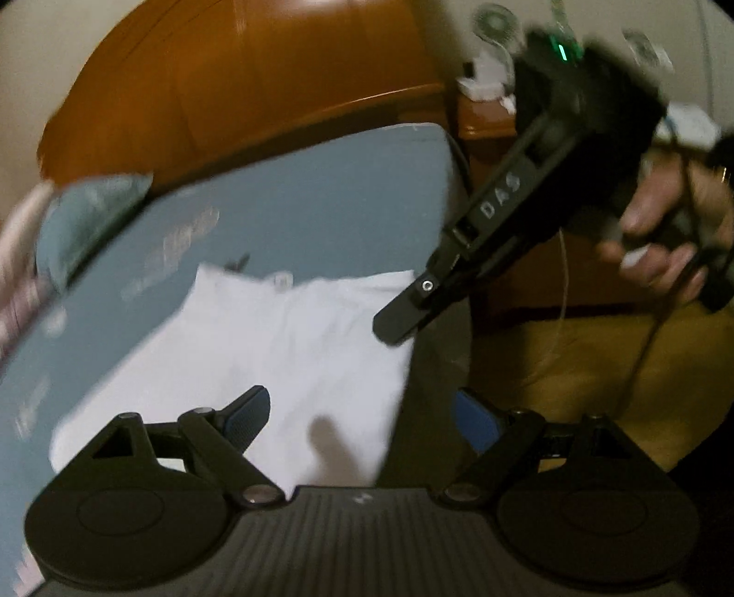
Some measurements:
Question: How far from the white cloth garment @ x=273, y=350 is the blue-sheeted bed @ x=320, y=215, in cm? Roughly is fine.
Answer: About 24 centimetres apart.

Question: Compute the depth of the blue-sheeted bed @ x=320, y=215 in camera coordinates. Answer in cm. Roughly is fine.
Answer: 44 centimetres or so.

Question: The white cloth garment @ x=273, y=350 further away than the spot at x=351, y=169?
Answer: No

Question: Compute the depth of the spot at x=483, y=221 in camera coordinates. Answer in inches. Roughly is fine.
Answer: It's about 5 inches away.

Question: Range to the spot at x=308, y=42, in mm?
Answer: It's roughly 584 millimetres from the lens.

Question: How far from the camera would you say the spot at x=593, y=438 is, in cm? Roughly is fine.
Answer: The spot at x=593, y=438 sits about 7 centimetres away.

